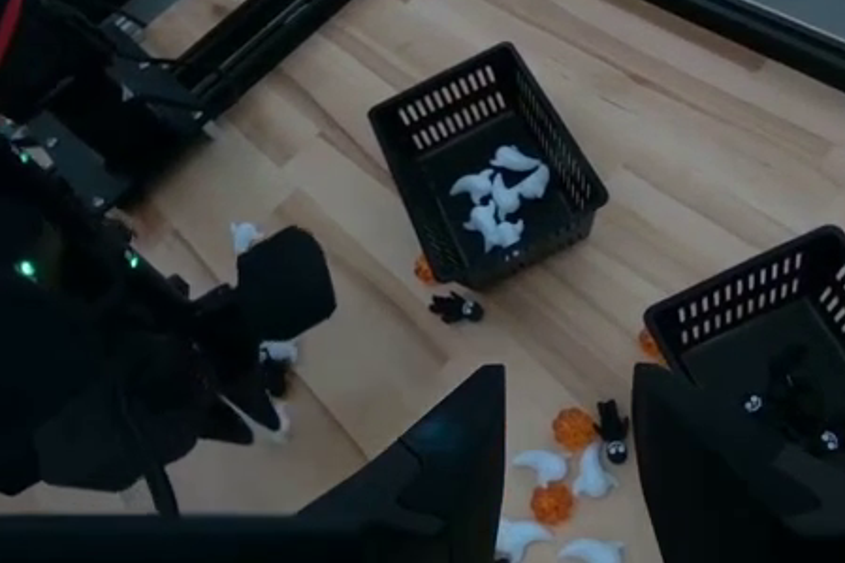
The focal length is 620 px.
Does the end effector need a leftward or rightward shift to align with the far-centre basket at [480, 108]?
left
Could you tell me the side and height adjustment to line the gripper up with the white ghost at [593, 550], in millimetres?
right by 33 millimeters and down by 190 millimeters
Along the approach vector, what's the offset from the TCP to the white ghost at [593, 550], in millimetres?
156 millimeters
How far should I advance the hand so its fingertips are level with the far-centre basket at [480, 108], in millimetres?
378 millimeters
